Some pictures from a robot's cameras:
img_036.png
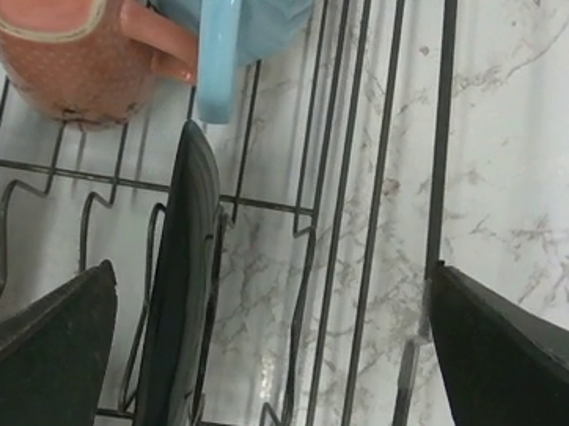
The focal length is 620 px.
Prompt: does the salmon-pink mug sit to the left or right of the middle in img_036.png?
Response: left

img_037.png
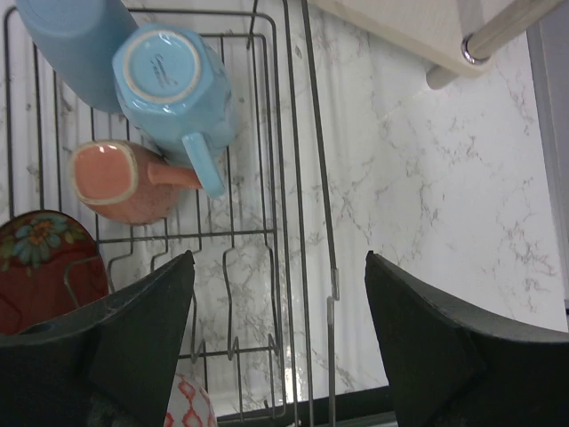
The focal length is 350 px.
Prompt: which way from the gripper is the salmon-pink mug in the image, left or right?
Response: left

